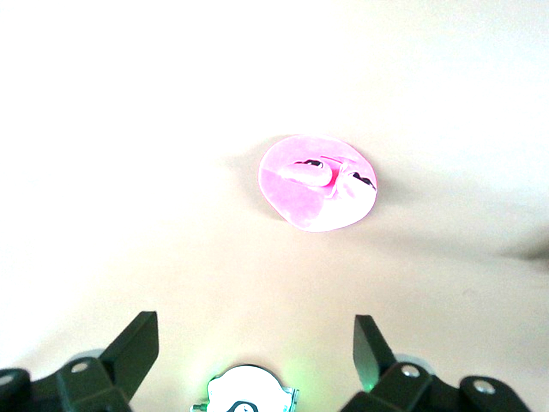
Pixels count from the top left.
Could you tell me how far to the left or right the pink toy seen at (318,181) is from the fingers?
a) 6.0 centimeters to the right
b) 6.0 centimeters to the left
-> a)
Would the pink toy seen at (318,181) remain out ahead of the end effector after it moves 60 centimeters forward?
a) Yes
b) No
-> b)
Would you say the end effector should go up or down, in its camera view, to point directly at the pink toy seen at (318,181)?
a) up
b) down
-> a)
